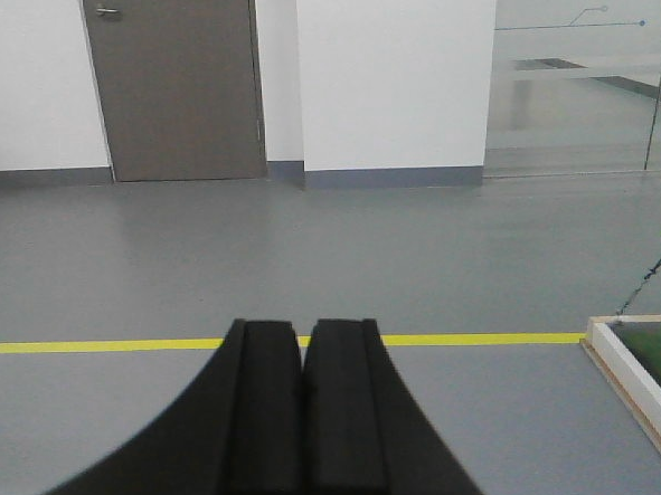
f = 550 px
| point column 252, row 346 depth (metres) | 0.12 |
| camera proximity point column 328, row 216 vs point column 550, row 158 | point column 328, row 216 |
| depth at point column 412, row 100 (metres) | 2.73 |
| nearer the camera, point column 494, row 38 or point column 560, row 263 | point column 560, row 263 |
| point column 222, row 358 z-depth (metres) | 0.11 |
